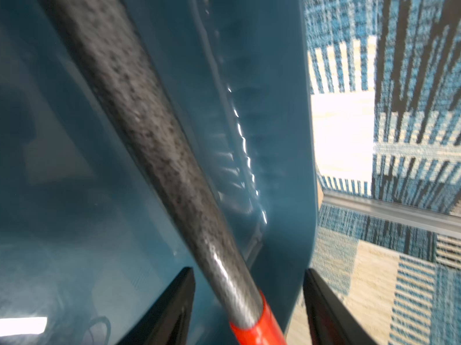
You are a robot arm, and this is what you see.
**Question:** Which side of the fingers is the speckled grey shaft near (95, 26) on, and how far over in inches?
**Answer:** 1.7 in to the left, roughly.

**Question:** If I want the jaws centered on the speckled grey shaft near (95, 26) vertically in the wrist view, how far up or down do I go in inches?
**Answer:** That's 3.8 in up, gripper frame.

